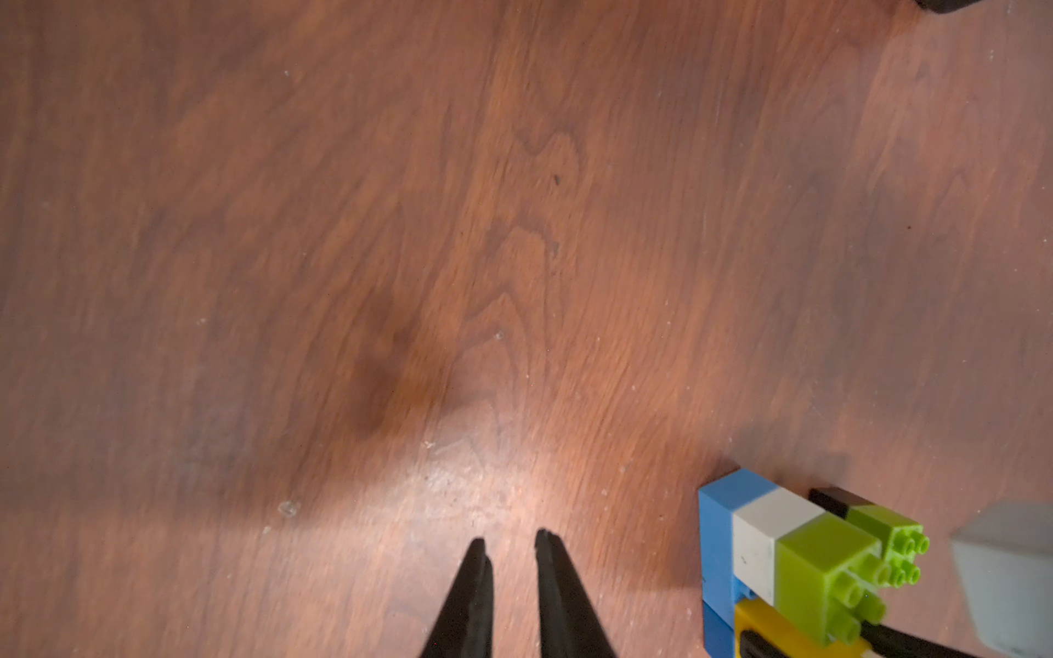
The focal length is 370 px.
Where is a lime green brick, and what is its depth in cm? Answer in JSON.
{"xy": [831, 569], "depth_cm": 13.5}
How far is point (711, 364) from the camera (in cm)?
17.1
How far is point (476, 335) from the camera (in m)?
0.127
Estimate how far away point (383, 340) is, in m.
0.116
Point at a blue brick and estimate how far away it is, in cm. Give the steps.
Pixel: (740, 487)
Edges: (711, 607), (742, 469)
Size in the image = √((742 − 711)² + (607 − 469)²) = 141 px
Physical size ≈ 7.0 cm
Depth = focal length × physical size / size in the image = 370 × 7.0 / 141 = 18.4 cm
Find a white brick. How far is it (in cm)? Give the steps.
Pixel: (780, 510)
Edges: (742, 581), (789, 491)
Size in the image = √((789 − 742)² + (581 − 491)²) = 102 px
Physical size ≈ 4.4 cm
Depth = focal length × physical size / size in the image = 370 × 4.4 / 102 = 16.0 cm
